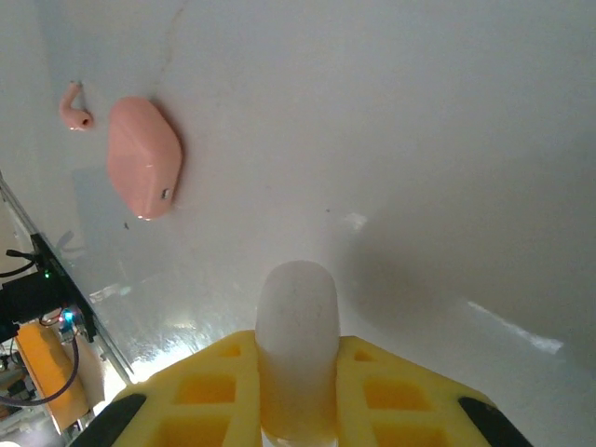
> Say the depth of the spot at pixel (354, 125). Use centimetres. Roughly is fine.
Estimated at 10 centimetres.
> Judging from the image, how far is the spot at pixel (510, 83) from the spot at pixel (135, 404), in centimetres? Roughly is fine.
They're about 9 centimetres apart.
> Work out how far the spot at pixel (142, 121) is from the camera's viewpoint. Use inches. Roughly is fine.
Approximately 6 inches.
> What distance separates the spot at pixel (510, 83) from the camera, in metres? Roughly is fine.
Its depth is about 0.07 metres.
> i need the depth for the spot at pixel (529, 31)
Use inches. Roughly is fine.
It's about 3 inches away.
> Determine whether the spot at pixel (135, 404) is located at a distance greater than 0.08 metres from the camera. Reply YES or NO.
NO
